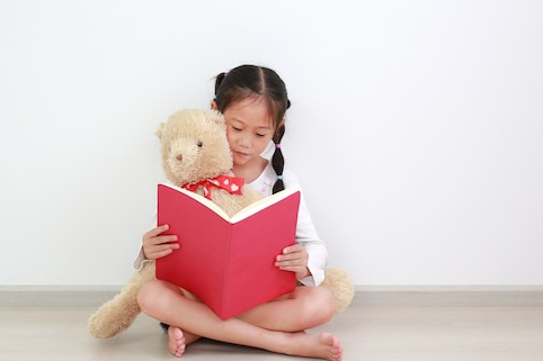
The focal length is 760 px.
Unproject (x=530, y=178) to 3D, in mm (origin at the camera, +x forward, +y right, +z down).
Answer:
(2063, 698, -6)

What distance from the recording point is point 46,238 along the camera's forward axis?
6.47 ft

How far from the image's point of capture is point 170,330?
168 centimetres

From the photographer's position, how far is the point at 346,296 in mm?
1908

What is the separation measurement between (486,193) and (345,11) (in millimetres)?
620

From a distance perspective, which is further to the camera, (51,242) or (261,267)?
(51,242)

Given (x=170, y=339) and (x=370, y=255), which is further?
(x=370, y=255)

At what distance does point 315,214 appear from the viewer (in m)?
2.02

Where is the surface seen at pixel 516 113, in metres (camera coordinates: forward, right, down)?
(2.04, 0.65, -0.18)

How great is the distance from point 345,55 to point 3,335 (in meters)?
1.09

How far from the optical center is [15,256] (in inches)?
77.7

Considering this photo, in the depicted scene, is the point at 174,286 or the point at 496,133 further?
the point at 496,133

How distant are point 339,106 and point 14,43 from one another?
0.85 metres

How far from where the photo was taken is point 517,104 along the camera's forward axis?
2034 mm

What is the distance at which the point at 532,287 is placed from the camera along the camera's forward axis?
6.89ft

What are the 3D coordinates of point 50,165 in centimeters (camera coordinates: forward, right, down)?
(195, -57, -4)

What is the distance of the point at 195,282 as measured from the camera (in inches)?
63.2

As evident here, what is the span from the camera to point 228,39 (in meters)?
1.94

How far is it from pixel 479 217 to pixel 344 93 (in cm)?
50

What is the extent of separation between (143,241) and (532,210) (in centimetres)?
108

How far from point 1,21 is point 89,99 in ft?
0.95
